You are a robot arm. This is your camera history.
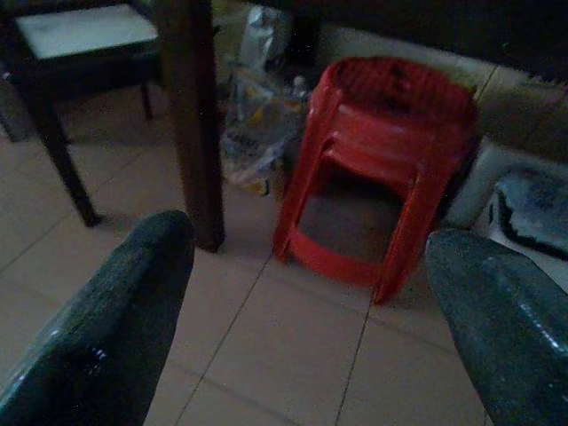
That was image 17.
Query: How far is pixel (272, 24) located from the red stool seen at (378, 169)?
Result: Roughly 21.8 inches in a straight line.
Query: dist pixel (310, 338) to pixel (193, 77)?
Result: approx 23.3 inches
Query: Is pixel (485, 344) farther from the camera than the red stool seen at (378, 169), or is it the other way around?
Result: The red stool seen at (378, 169) is more distant.
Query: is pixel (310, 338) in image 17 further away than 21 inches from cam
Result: Yep.
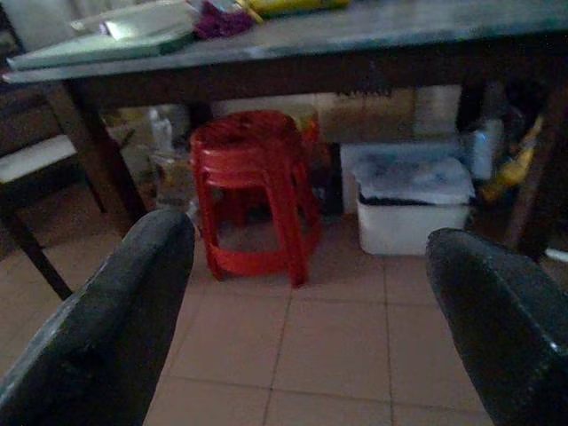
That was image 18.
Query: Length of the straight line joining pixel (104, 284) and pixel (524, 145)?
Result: Just about 44.6 inches.
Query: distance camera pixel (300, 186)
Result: Depth: 46.7 inches.
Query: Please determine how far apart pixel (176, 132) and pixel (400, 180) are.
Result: About 32.4 inches apart.
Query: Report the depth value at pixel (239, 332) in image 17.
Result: It's 32.2 inches away.
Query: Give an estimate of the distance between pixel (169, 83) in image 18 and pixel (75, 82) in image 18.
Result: 8.7 inches
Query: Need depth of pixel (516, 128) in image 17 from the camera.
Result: About 34.3 inches.
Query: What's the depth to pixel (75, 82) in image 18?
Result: Around 30.5 inches.
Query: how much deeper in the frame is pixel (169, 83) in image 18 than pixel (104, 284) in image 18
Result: By about 26.1 inches.
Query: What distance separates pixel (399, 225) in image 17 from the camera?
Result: 28.0 inches, roughly.
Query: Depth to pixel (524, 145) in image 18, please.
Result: It's 38.0 inches away.
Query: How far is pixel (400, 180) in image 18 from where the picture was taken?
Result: Depth: 41.2 inches.
